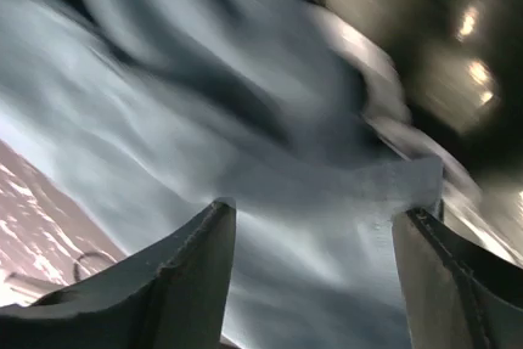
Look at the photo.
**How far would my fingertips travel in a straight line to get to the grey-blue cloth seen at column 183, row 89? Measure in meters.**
around 0.056m

